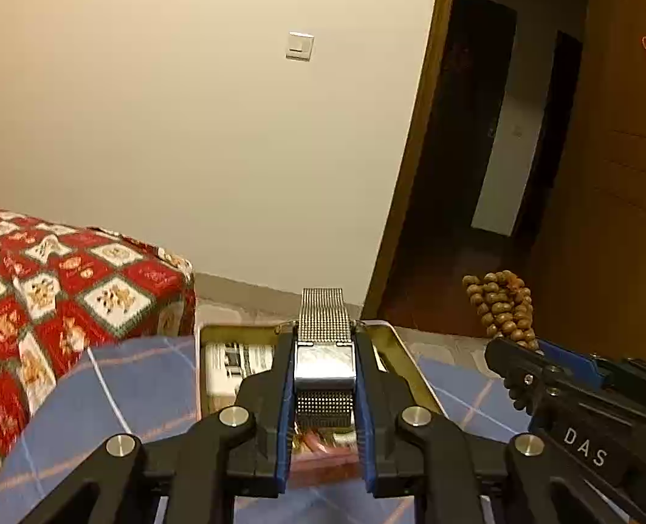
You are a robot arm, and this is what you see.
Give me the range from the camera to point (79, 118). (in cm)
Around 122.8 cm.

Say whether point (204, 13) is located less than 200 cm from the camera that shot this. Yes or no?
Yes.

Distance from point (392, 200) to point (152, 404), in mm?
Around 1208 mm.

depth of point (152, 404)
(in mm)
Around 284 mm.

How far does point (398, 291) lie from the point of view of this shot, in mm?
Around 1949 mm.

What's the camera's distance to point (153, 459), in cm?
Around 6.6 cm.

